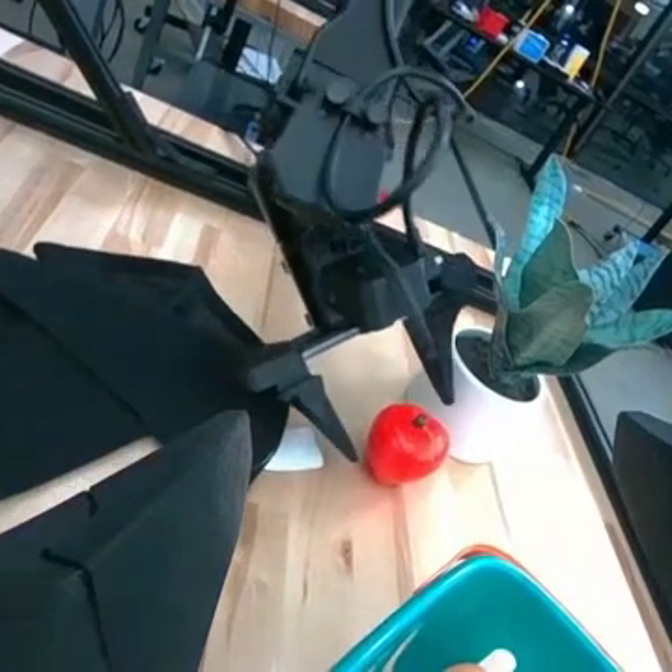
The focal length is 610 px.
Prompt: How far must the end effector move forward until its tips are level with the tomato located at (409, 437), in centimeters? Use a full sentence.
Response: The tomato located at (409, 437) lies ahead of the gripper tips, along the gripper axis, by 27.1 cm.

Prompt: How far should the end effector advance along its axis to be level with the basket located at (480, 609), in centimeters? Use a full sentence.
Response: The remaining forward travel before the fingers are even with the basket located at (480, 609) is 15.1 cm.

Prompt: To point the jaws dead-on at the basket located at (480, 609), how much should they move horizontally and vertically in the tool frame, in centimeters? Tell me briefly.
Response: Move 3.6 cm to the right and 19.2 cm down.

